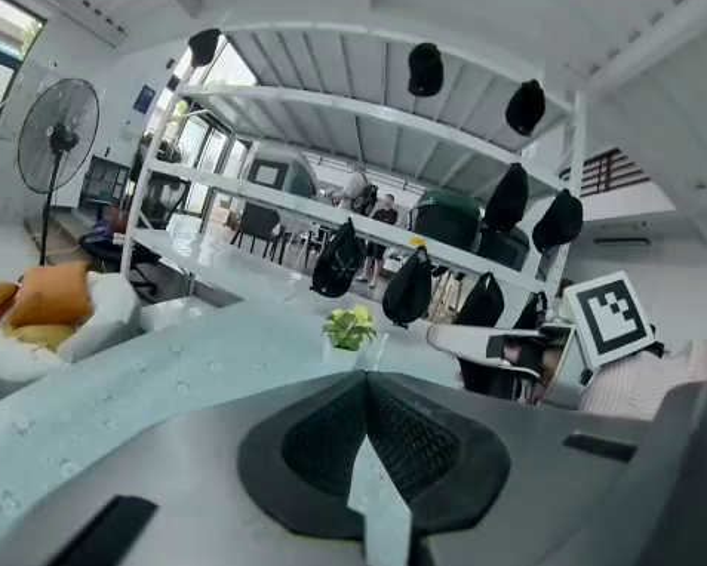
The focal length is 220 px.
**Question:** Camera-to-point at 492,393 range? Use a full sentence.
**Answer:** Seen from the camera, the point at 492,393 lies at a depth of 0.209 metres.

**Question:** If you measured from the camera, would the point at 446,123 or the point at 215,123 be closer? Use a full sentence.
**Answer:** Of the point at 446,123 and the point at 215,123, the lower depth value goes to the point at 446,123.

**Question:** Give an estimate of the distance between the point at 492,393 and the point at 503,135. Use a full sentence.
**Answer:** The 3D distance between the point at 492,393 and the point at 503,135 comes to 1.512 metres.

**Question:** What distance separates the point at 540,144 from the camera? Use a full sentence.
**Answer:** Looking through the camera, the point at 540,144 is about 0.990 metres away.

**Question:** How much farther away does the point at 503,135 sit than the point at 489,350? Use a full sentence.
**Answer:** With the point at 489,350 set to zero depth, the point at 503,135 sits at 0.856 metres.

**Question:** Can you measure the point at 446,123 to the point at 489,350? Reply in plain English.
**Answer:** Straight-line distance, the point at 446,123 to the point at 489,350: 1.535 metres.

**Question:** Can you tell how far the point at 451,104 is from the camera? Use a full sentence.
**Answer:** Relative to the camera, the point at 451,104 sits at a depth of 0.967 metres.

